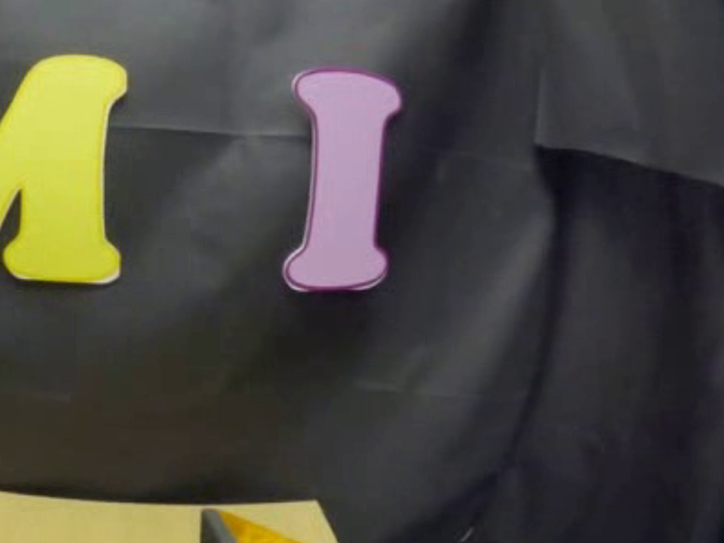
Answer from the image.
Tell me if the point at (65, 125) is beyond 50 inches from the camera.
No.

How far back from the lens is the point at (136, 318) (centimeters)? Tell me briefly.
The range from the camera to the point at (136, 318) is 71.4 centimeters.

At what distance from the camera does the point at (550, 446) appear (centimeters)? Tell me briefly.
From the lens, the point at (550, 446) is about 105.4 centimeters away.

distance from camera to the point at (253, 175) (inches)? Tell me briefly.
Measured from the camera, the point at (253, 175) is 29.2 inches away.

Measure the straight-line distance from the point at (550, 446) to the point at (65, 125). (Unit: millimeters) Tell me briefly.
A string stretched from the point at (550, 446) to the point at (65, 125) would measure 995 millimeters.

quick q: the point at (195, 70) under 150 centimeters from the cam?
Yes.

